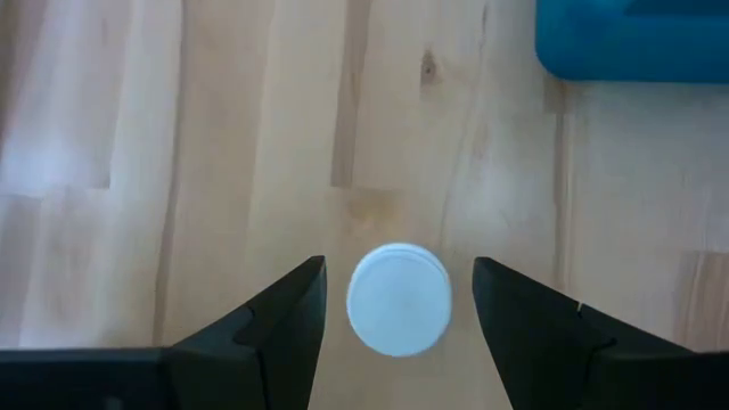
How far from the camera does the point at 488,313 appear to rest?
3.73 inches

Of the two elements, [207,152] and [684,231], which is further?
[207,152]

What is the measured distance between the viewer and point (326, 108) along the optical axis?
239mm

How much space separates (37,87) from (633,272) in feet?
1.353

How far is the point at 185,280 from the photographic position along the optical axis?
243 millimetres

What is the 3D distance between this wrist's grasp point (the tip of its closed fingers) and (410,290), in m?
0.031

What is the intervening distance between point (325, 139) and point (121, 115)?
0.150 meters

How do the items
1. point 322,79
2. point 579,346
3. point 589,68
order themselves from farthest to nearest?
point 322,79
point 589,68
point 579,346

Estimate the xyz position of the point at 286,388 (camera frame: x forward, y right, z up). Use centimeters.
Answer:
(7.1, -1.6, -3.5)

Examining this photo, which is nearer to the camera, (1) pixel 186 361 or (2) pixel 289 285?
(1) pixel 186 361

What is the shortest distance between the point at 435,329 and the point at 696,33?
16.3cm

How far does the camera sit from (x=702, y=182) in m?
0.203

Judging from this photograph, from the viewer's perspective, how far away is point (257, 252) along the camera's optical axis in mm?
238

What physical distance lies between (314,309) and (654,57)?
197 mm

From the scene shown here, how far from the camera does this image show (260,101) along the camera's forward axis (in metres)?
0.245

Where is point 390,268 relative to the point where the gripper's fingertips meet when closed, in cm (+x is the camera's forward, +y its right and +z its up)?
(3.0, -0.2, -0.3)

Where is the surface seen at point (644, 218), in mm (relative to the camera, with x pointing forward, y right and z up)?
(205, 155, -5)

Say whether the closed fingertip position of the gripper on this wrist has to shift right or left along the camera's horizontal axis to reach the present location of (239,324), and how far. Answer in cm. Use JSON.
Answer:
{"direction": "left", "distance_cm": 3.3}

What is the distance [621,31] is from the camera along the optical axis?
6.18 inches

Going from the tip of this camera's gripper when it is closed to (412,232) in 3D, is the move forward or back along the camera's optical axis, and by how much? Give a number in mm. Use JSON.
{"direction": "forward", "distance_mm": 116}

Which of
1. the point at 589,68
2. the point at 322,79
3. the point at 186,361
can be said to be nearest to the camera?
the point at 186,361

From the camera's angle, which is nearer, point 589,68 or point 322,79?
point 589,68

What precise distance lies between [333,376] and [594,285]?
0.161 m

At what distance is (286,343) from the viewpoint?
0.070m

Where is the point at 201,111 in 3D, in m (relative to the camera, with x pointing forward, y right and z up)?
(0.251, -0.114, 0.066)

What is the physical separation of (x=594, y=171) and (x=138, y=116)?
0.298 m

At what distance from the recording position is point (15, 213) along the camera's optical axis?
0.255 m
